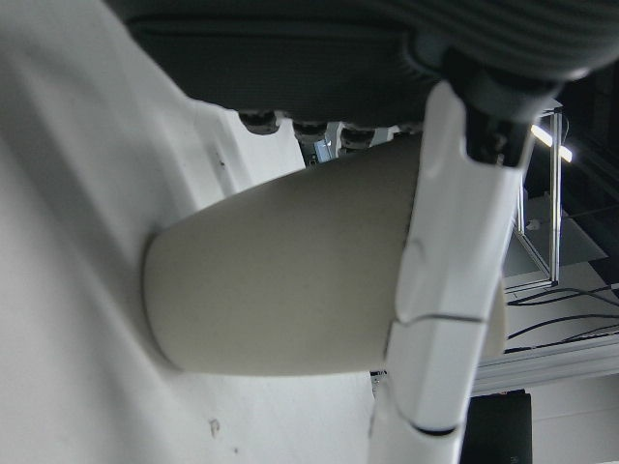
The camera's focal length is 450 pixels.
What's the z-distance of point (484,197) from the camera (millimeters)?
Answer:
About 72mm.
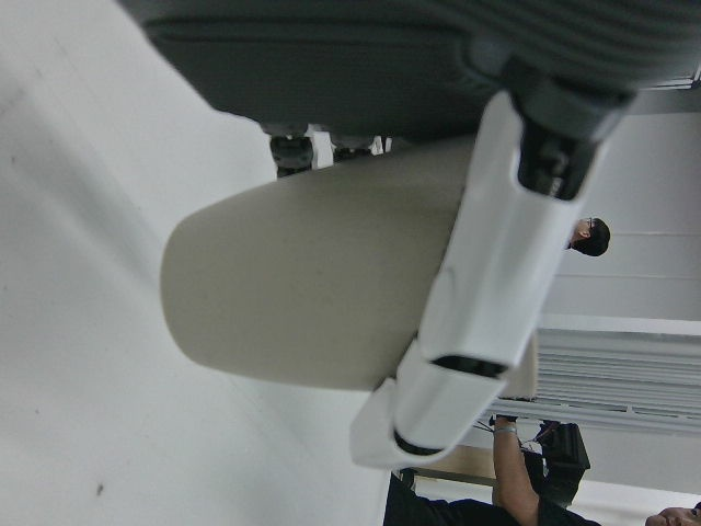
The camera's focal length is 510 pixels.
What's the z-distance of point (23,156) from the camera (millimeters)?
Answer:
About 279mm.
